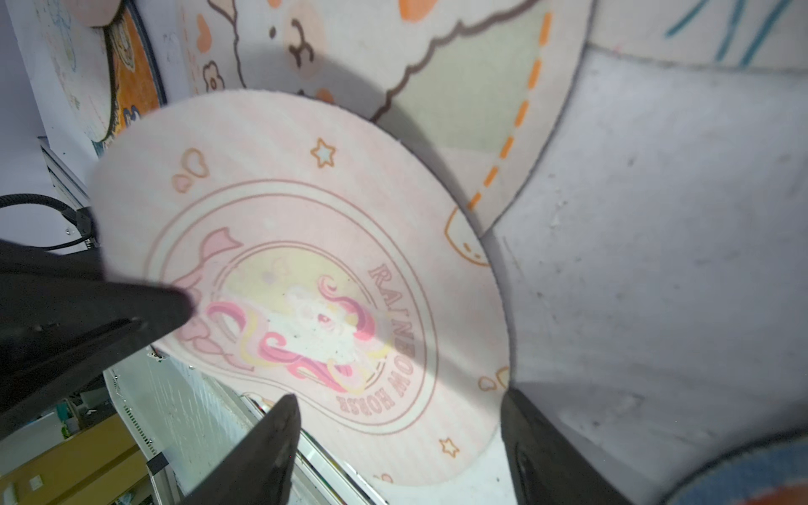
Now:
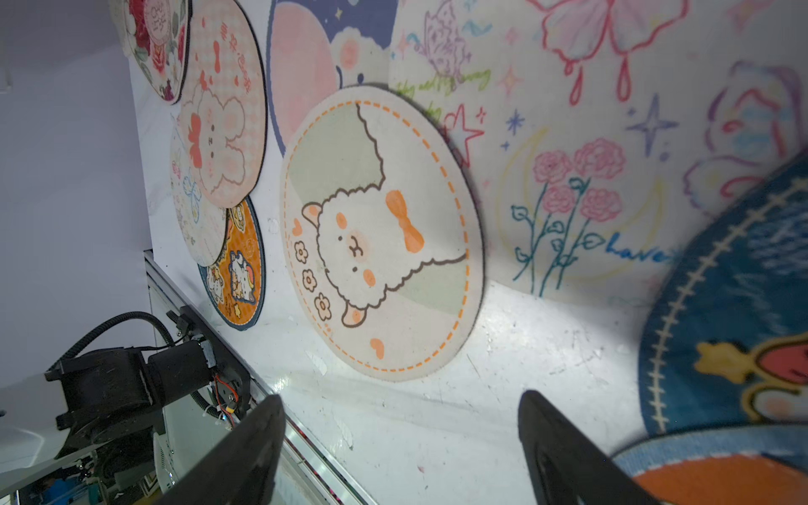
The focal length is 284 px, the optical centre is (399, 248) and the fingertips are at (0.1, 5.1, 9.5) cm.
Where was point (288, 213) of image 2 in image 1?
[187, 8]
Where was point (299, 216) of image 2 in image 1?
[203, 9]
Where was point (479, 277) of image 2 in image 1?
[573, 41]
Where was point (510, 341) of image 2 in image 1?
[610, 202]
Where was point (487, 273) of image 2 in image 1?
[595, 33]
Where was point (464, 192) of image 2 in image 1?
out of view
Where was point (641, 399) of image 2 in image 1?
out of view
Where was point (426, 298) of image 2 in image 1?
[434, 127]
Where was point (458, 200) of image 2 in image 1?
out of view
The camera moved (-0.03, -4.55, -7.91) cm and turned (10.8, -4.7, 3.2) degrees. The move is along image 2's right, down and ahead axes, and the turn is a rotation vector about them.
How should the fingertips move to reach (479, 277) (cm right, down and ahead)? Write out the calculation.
In image 1: (573, 41)
Lens distortion: small
With the camera's turn undone = (573, 41) rotated by (-10.8, 4.7, -3.2) degrees = (575, 97)
Shift in y = 97 - 277 = -180 px
Pixels from centre = 97 - 248 = -151 px
Depth = (focal length × move down - pixels from centre × move ahead) / shift = (284 × (-4.55) - (-151) × (-7.91)) / (-180) = (-1292.2 - 1194.41) / (-180) = -2486.61 / (-180) = 13.8 cm
Right of the camera = (x - centre x) × depth / focal length = (479 - 399) × 13.8 / 284 = 3.9 cm
Down from the camera = (y - centre y) × depth / focal length = (277 - 248) × 13.8 / 284 = 1.4 cm
From the fingertips = (right, down, depth) - fingertips = (3.9, 1.4, 13.8) - (0.1, 5.1, 9.5) = (3.8, -3.7, 4.3) cm
Between the fingers? no
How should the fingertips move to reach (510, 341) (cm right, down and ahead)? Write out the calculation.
In image 1: (610, 202)
Lens distortion: small
With the camera's turn undone = (610, 202) rotated by (-10.8, 4.7, -3.2) degrees = (643, 242)
Shift in x = 643 - 510 = 133 px
Pixels from centre = 643 - 399 = 244 px
Depth = (focal length × move right - pixels from centre × move ahead) / shift = (284 × (-0.03) - 244 × (-7.91)) / 133 = (-8.52 - (-1930.04)) / 133 = 1921.52 / 133 = 14.4 cm
Right of the camera ≈ 5.7 cm
Down from the camera ≈ 4.4 cm
From the fingertips = (right, down, depth) - fingertips = (5.7, 4.4, 14.4) - (0.1, 5.1, 9.5) = (5.6, -0.7, 4.9) cm
Between the fingers? no
